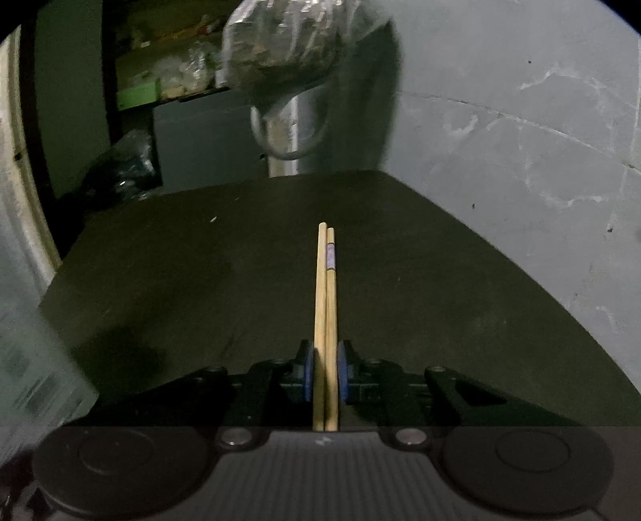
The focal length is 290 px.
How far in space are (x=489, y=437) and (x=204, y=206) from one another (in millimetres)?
375

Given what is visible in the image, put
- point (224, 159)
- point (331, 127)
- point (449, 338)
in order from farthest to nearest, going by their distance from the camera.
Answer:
point (224, 159) → point (331, 127) → point (449, 338)

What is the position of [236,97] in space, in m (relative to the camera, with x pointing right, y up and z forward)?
(-0.299, 0.612, 0.847)

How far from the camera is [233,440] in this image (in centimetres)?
5.3

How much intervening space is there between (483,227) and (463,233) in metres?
0.027

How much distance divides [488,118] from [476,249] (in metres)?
0.148

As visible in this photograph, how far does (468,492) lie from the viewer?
0.036 meters

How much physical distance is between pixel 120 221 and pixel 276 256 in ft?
0.823

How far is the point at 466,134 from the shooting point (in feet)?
0.956

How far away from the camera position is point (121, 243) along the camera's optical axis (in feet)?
0.930

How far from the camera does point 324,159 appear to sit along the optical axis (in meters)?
0.646

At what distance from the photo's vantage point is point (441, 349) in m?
0.181

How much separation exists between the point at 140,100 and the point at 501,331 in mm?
1924

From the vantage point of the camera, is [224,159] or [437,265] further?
[224,159]

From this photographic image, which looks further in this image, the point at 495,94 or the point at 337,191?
the point at 337,191

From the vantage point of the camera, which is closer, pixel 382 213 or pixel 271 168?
pixel 382 213

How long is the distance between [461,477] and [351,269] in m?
0.213

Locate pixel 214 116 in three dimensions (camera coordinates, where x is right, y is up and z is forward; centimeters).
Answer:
(-37.2, 54.3, 84.9)

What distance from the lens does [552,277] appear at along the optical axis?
0.738 ft

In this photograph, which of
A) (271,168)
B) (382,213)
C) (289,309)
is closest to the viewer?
(289,309)

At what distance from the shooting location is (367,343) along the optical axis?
18.6 centimetres

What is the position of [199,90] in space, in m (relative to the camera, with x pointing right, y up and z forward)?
(-0.762, 1.143, 1.438)

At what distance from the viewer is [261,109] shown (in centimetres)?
38.7
